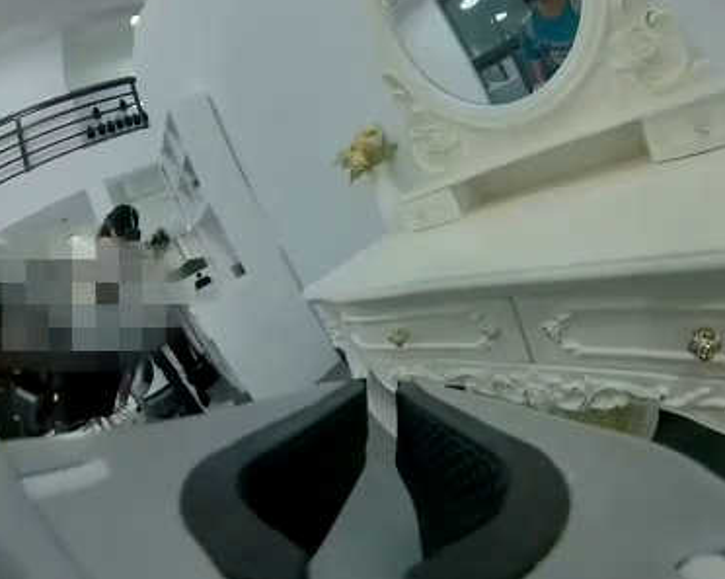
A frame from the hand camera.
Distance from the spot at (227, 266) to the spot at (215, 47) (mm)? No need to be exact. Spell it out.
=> One thousand four hundred eighty-seven millimetres
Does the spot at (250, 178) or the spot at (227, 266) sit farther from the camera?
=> The spot at (227, 266)
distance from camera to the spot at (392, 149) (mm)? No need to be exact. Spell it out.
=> Seven hundred fifty-eight millimetres
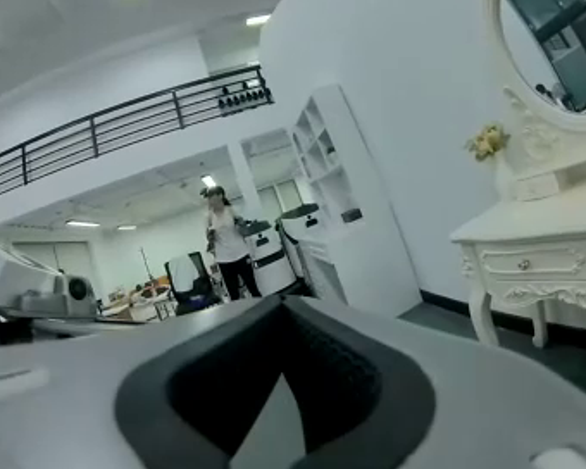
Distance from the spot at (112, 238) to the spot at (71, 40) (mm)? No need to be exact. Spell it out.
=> Four thousand four hundred fifty-six millimetres
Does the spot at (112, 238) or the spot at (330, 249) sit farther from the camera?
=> The spot at (112, 238)
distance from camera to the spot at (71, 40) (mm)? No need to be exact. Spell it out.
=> Two thousand six hundred sixty-nine millimetres
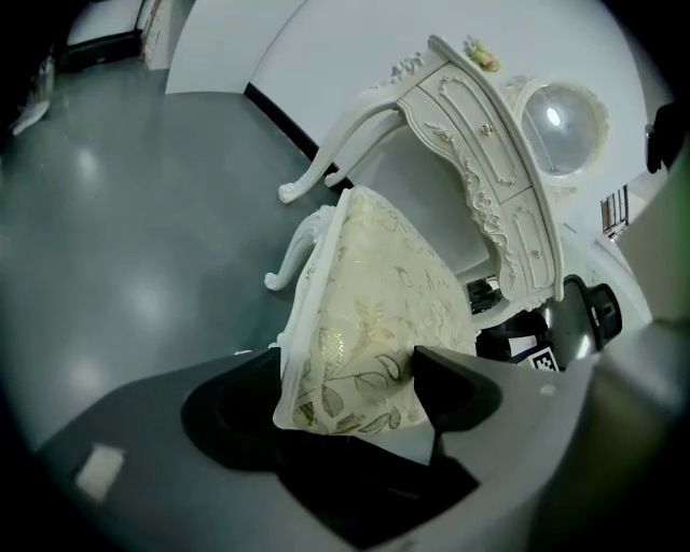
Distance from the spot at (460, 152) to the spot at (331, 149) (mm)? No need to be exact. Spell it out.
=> Three hundred eighty-five millimetres
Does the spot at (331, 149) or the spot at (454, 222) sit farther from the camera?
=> The spot at (454, 222)
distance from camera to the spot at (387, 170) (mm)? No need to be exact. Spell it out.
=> Seven hundred eighty-two millimetres
